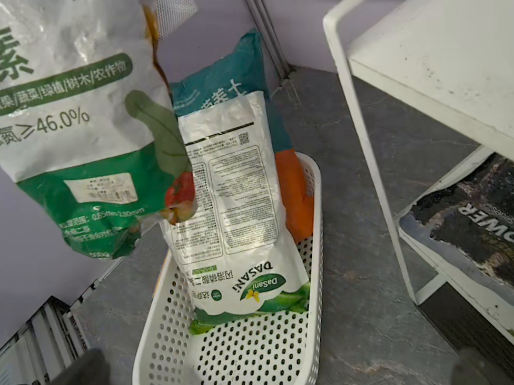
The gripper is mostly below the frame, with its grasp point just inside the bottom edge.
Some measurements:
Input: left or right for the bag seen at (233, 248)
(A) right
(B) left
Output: (B) left
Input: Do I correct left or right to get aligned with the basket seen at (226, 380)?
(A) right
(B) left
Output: (B) left
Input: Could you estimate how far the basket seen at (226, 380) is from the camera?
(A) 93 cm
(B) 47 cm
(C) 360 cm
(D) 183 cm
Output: (B) 47 cm
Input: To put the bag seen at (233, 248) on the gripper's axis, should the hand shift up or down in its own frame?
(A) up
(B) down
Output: (B) down
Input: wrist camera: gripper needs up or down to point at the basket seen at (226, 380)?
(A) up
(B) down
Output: (B) down
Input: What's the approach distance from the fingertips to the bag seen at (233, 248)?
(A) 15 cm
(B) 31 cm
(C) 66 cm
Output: (B) 31 cm
